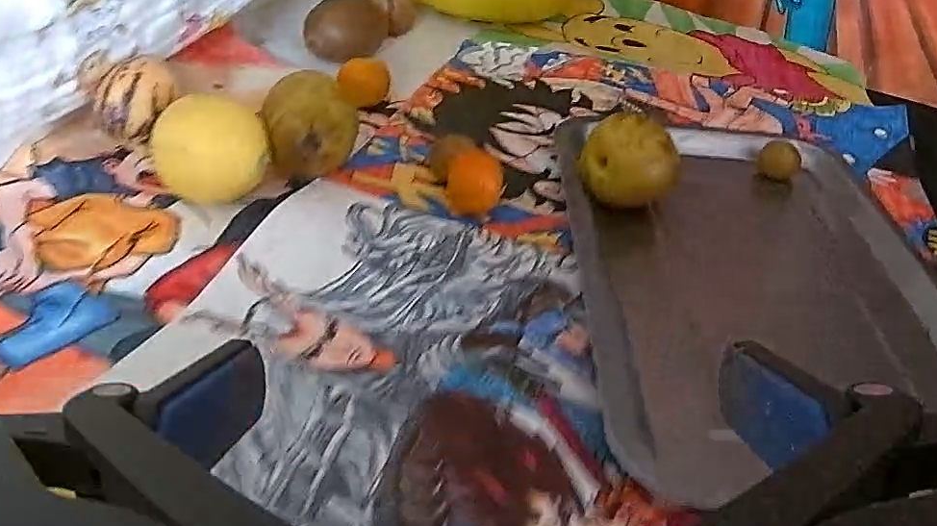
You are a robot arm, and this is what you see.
- Hauling the greenish-brown fruit at x=628, y=163 over to the dull green fruit at x=311, y=123, which side of the greenish-brown fruit at x=628, y=163 is the trailing side, left or right?
[a] right
[b] left
- a
- Sliding a ruler held flat across the picture from its bottom edge upward, which of the orange skirt or the yellow fruit at x=210, y=149 does the ruler reach first?
[a] the yellow fruit
[b] the orange skirt
- a
- For a vector drawn from the orange skirt to the dull green fruit at x=311, y=123 in image coordinates, does its horizontal component point right or left?
[a] right
[b] left
- b
- Sweeping your eyes across the image from right to left, which do you reach first, the greenish-brown fruit at x=628, y=163 or the small round olive-coloured fruit at x=780, y=159?
[a] the small round olive-coloured fruit
[b] the greenish-brown fruit
- a
- If the left half of the photo were blacked out, could you still see the small round olive-coloured fruit at x=780, y=159?
[a] yes
[b] no
- a
- If something were placed exactly halfway between the yellow fruit at x=210, y=149 and the orange skirt, would it appear to the left of the yellow fruit at x=210, y=149?
[a] yes
[b] no
- b
